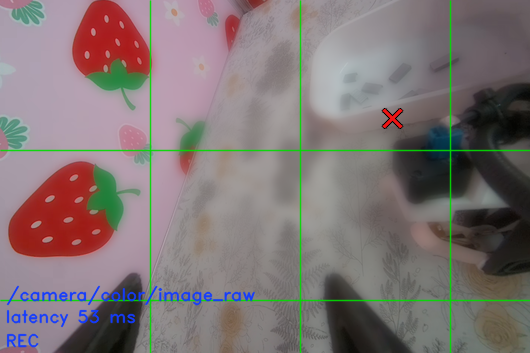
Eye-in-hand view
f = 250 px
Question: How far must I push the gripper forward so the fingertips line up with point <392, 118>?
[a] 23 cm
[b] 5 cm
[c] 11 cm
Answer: a

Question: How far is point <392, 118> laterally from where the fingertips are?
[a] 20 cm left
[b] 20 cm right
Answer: b

